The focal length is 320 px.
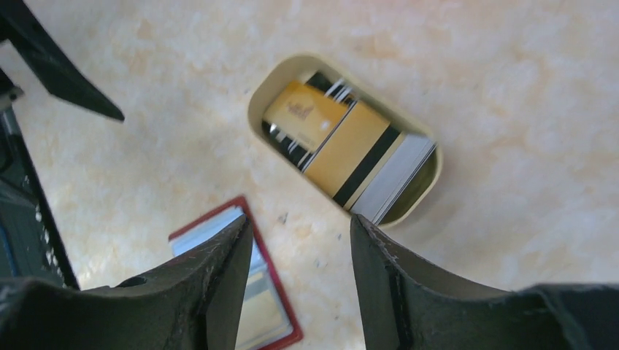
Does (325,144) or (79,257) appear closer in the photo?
(325,144)

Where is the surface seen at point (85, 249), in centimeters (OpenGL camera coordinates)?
(-28.2, -9.1, -39.3)

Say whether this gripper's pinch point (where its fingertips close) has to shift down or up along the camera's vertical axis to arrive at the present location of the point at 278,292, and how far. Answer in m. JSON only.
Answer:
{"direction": "down", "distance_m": 0.096}

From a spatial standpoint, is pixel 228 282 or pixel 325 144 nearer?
pixel 228 282

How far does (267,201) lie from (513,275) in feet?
0.78

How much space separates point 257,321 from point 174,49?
1.132 ft

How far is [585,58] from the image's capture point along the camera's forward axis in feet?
0.92

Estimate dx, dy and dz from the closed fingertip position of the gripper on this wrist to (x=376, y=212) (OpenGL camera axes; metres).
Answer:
(0.059, -0.009, -0.112)

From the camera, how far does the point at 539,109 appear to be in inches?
11.13

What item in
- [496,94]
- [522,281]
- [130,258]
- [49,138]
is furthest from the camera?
[49,138]

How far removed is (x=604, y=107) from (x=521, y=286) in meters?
0.17

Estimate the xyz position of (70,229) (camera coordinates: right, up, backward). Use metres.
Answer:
(-0.311, -0.068, -0.405)

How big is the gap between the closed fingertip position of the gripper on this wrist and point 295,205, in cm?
18.0

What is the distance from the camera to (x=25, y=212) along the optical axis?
42.8 cm

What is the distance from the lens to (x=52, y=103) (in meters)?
0.45

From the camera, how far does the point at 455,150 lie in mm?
296

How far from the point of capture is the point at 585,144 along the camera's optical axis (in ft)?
0.88

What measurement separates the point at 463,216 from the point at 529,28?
19.1 cm

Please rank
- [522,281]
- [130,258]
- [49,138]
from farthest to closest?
[49,138]
[130,258]
[522,281]

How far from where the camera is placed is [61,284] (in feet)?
1.28

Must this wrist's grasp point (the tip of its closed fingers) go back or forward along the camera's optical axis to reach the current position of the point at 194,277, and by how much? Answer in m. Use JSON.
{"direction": "back", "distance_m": 0.073}

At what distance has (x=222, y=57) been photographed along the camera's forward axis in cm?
38.4

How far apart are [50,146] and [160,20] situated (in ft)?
0.77

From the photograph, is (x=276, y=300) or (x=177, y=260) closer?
(x=177, y=260)

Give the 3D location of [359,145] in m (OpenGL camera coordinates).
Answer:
(0.045, 0.029, -0.289)

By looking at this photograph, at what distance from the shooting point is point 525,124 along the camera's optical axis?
0.28m

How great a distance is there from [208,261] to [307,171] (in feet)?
0.69
